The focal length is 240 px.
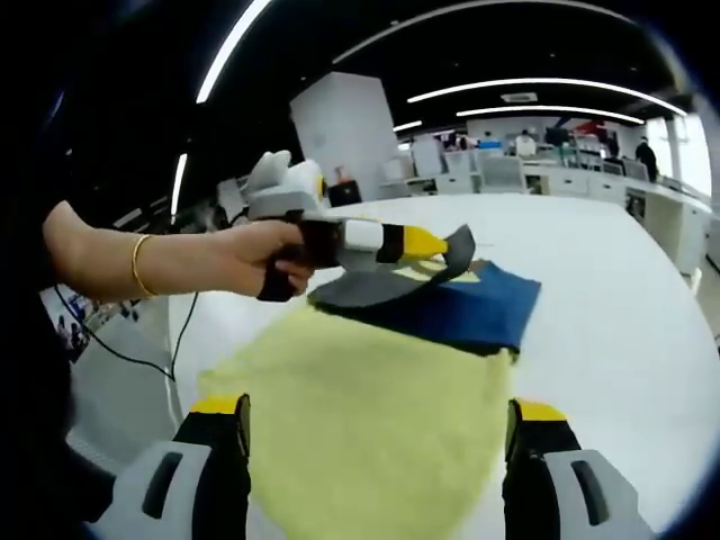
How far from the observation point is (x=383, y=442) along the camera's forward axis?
16.4 cm

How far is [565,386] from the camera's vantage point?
0.149 meters

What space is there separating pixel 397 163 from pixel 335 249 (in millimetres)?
2728

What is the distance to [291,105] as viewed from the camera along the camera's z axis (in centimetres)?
269.1

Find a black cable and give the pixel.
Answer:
(124, 354)

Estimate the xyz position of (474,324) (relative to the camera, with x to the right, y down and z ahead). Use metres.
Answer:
(0.111, 0.038, 0.248)

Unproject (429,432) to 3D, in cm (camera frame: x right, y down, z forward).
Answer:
(4.4, 11.3, 16.2)

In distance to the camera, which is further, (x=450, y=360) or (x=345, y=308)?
(x=345, y=308)

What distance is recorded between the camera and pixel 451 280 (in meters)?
0.346

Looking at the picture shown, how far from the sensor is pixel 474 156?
197.9 cm

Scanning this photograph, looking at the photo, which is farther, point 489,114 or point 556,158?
point 489,114

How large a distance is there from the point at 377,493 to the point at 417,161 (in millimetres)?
2731

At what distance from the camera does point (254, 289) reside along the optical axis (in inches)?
7.43

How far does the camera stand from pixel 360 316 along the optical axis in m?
0.329

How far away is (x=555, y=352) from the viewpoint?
0.605 feet

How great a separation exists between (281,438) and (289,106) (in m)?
4.127

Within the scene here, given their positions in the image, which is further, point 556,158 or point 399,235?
point 556,158

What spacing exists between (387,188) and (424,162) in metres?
0.801
